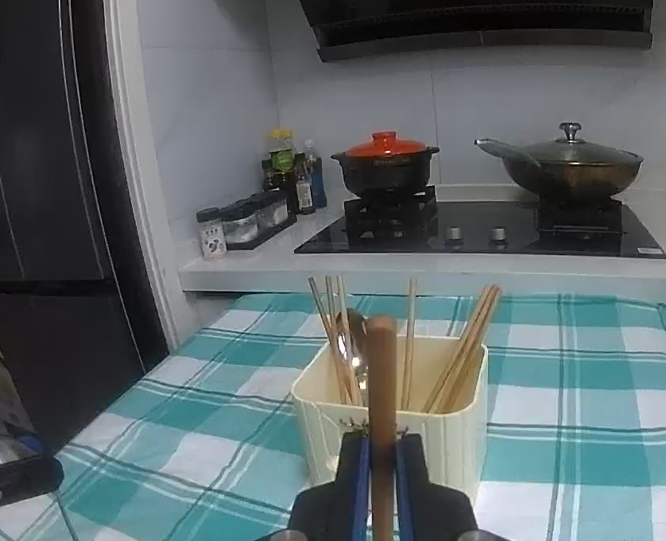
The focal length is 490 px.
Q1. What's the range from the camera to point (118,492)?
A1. Around 47.9 cm.

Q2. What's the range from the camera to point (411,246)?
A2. Around 97.5 cm.

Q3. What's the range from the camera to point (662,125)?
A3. Around 105.2 cm.

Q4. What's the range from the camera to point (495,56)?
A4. Around 117.9 cm.

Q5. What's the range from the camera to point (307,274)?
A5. Around 93.5 cm.

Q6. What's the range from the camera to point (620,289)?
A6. Around 71.6 cm.

